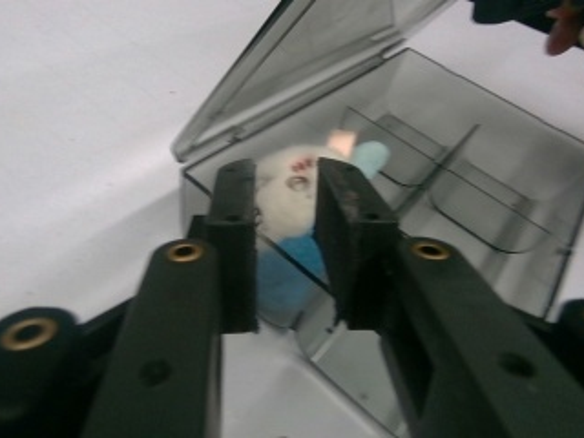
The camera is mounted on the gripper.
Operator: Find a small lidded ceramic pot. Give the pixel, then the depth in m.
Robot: I can't spot any small lidded ceramic pot.
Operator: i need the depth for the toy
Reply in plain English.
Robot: Close to 0.146 metres.
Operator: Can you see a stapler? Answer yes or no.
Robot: no
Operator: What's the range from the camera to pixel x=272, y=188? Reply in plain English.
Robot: 0.147 metres, roughly.
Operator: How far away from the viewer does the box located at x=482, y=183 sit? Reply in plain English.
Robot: Looks like 0.250 metres.
